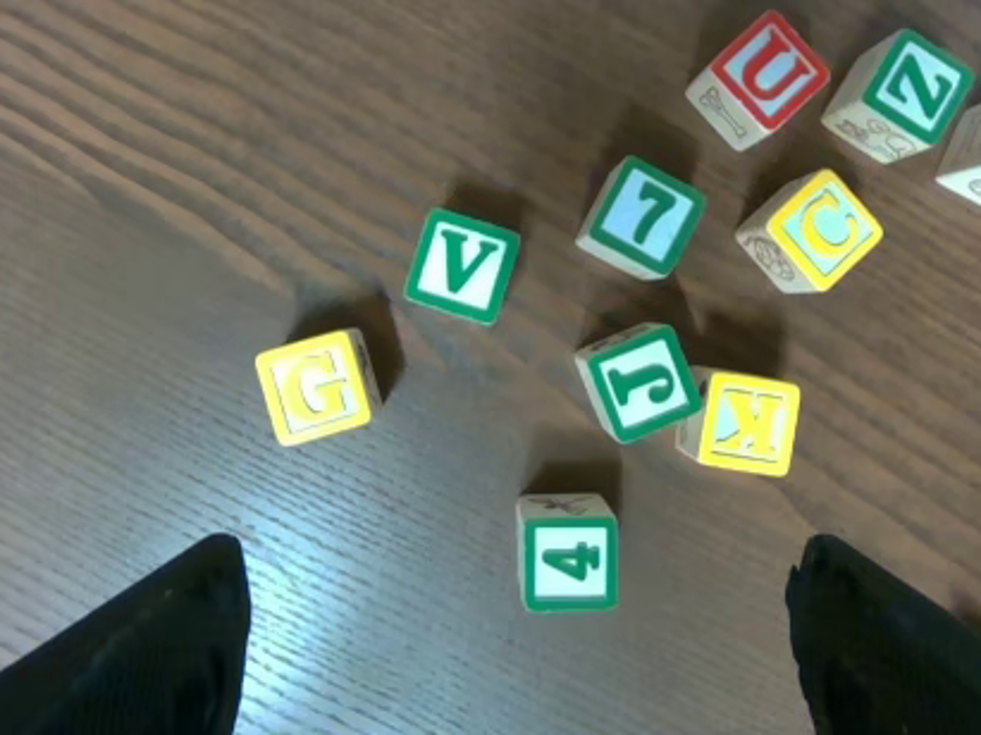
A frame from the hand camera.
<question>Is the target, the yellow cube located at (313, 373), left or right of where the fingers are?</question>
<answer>The yellow cube located at (313, 373)? left.</answer>
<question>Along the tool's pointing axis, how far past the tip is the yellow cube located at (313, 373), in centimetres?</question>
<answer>Around 13.6 cm to go.</answer>
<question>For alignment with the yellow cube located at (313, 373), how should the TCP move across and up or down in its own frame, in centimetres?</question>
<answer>Move 6.2 cm left and 5.3 cm down.</answer>
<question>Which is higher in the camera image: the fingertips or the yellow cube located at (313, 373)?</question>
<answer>The yellow cube located at (313, 373) is higher in the camera image.</answer>
